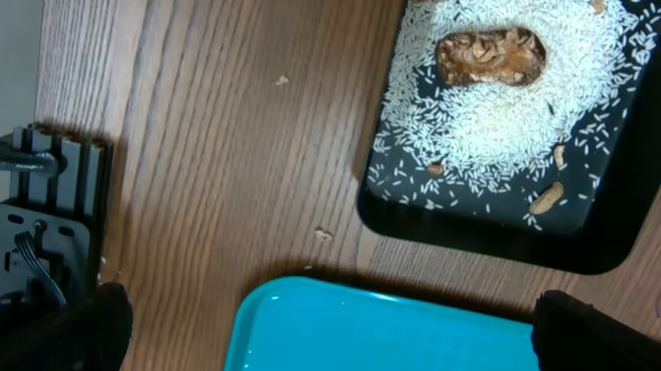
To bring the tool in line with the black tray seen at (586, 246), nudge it right.
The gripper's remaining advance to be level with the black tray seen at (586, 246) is 6.9in.
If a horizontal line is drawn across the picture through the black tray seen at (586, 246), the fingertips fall below it.
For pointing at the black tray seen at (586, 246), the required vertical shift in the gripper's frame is down.
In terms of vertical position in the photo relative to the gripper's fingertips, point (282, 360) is further down.
